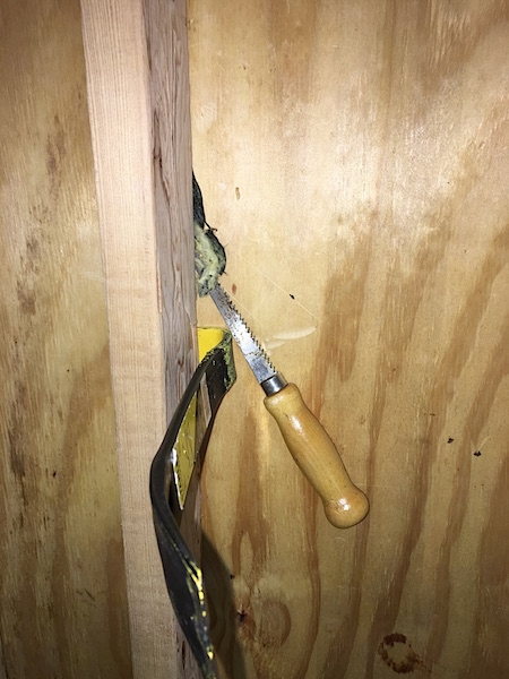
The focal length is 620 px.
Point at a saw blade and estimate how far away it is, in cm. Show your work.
Pixel: (243, 336)
Edge pixels: (214, 288), (268, 379)
Size in the image = √((268 - 214)² + (379 - 288)²) = 106 px
Actual size ≈ 8.2 cm
Depth = focal length × actual size / size in the image = 620 × 8.2 / 106 = 48.0 cm
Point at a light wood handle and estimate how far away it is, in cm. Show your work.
Pixel: (317, 457)
Edge pixels: (278, 392), (356, 523)
Size in the image = √((356 - 278)² + (523 - 392)²) = 152 px
Actual size ≈ 11.8 cm
Depth = focal length × actual size / size in the image = 620 × 11.8 / 152 = 48.1 cm
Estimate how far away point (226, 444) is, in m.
0.528
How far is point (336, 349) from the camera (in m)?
0.499
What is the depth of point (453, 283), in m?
0.479
